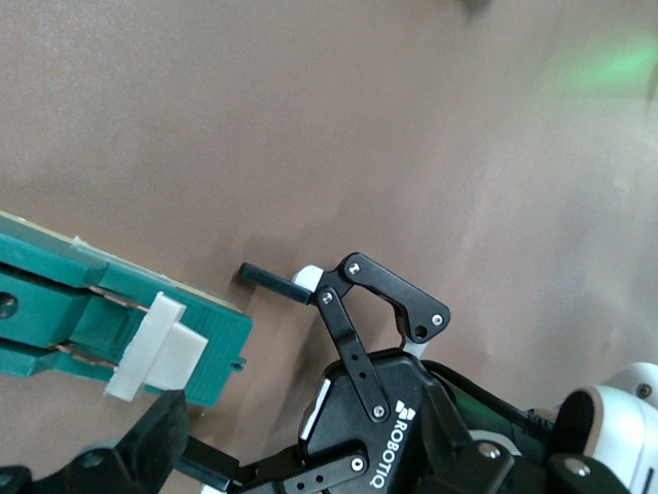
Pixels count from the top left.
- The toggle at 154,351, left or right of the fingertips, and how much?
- From here, 5.5 cm to the left.
